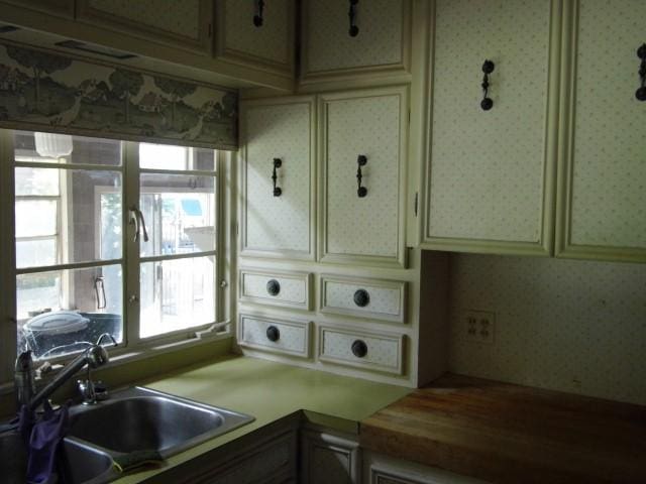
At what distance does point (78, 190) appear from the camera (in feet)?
6.72

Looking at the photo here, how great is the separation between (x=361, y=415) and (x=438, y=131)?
0.90 m

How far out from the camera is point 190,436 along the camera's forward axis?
1961 millimetres

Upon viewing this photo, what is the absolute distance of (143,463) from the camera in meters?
1.54

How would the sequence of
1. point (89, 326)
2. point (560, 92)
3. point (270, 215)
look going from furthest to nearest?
point (270, 215), point (89, 326), point (560, 92)

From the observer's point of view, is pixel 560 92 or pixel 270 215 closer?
pixel 560 92

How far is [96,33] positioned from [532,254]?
134cm

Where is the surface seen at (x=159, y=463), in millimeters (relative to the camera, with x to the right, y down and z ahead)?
(-398, 541, 1553)

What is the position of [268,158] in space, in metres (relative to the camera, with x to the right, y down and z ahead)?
(-0.21, -0.32, 2.47)

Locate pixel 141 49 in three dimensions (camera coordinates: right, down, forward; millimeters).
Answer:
(-516, -548, 1812)

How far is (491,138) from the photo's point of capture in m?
1.89

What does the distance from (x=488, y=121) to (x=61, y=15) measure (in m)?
1.20

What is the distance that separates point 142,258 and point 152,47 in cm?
76

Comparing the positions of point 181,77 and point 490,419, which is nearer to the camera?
point 490,419

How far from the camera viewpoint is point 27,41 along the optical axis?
178cm

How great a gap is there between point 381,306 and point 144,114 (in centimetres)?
104

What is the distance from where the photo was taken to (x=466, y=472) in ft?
5.46

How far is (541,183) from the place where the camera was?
5.95ft

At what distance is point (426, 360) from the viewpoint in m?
2.21

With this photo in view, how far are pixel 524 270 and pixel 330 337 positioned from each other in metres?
0.73

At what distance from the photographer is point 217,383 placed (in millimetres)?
2199

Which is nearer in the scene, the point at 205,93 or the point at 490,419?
the point at 490,419

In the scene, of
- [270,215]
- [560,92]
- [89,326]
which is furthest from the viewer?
[270,215]
